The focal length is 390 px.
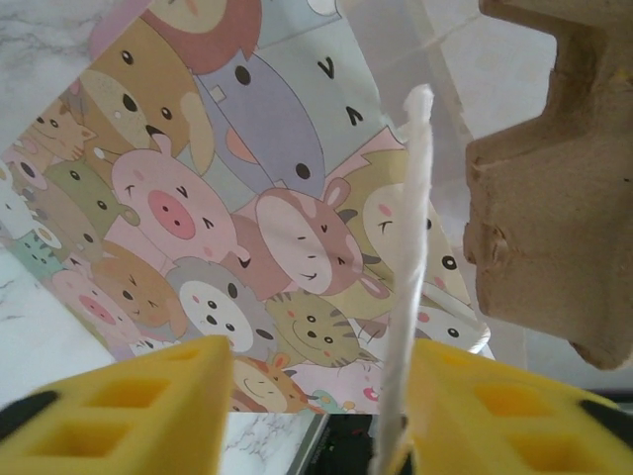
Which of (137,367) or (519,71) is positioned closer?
(137,367)

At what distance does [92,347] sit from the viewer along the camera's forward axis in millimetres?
282

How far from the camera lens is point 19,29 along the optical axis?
0.957 feet

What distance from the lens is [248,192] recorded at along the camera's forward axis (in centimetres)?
15.1

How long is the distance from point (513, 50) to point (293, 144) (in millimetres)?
445

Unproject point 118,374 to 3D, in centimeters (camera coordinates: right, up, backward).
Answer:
(-3.6, -2.5, -7.0)

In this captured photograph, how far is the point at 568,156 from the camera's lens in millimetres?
124

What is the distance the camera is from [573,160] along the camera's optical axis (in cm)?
12.4

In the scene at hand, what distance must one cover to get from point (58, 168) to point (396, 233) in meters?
0.16

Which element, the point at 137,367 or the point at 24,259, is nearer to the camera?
the point at 137,367

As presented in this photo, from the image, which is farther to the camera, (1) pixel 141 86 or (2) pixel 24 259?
(2) pixel 24 259

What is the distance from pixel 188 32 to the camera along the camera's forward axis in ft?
0.40

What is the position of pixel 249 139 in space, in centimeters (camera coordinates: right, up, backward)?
(-2.3, 3.4, -13.7)

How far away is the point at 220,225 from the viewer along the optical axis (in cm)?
16.7

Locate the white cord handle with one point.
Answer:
(410, 247)

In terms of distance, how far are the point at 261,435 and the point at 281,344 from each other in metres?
0.24

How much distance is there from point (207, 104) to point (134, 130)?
0.128 ft

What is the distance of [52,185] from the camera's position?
0.628 feet
